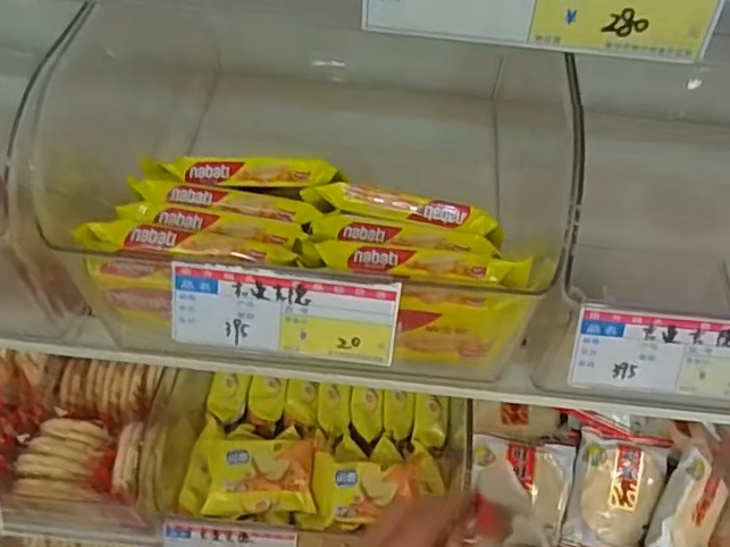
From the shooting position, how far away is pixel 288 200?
37.6 cm

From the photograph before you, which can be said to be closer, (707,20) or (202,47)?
(707,20)

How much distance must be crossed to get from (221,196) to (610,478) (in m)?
0.384

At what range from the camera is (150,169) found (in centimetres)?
39.6

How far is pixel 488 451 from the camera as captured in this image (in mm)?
557

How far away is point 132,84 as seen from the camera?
53.2cm

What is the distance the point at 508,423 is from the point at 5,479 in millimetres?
426

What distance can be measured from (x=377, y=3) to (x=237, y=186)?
20.8 cm

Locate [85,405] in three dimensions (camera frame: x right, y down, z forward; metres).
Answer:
(-0.254, 0.121, 0.626)

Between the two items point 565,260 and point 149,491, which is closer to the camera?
point 565,260

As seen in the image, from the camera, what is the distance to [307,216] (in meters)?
0.370

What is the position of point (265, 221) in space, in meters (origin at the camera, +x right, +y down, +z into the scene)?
(-0.054, -0.028, 0.368)

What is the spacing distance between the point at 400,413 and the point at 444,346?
0.970 feet

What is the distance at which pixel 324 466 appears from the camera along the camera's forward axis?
1.923 feet

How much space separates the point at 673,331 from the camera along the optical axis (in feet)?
0.994

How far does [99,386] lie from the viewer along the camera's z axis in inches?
24.72

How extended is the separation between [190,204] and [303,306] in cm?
10.4

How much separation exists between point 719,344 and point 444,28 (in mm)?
203

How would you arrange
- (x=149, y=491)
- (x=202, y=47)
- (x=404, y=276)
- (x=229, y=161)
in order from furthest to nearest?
(x=149, y=491), (x=202, y=47), (x=229, y=161), (x=404, y=276)

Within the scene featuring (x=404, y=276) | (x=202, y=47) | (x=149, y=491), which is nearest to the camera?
(x=404, y=276)

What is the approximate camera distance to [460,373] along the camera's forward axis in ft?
1.281

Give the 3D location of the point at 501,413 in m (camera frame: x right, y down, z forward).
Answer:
(0.121, 0.125, 0.591)

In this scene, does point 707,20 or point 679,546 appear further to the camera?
point 679,546
